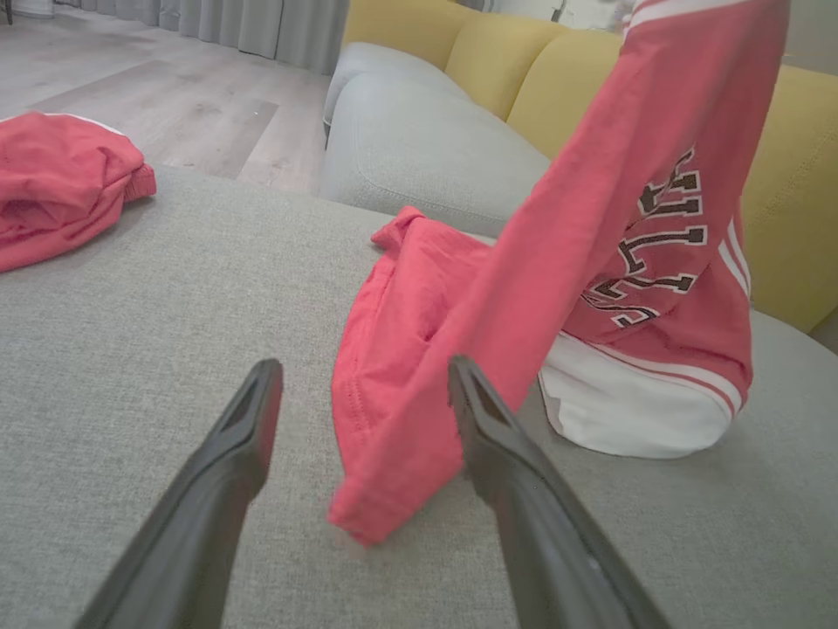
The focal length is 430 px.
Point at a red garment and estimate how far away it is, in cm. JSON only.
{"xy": [660, 282], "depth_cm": 25.3}
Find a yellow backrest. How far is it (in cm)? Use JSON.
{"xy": [500, 40], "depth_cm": 172.2}
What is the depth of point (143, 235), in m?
0.30
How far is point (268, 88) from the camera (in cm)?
244.5
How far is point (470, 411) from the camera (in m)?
0.09
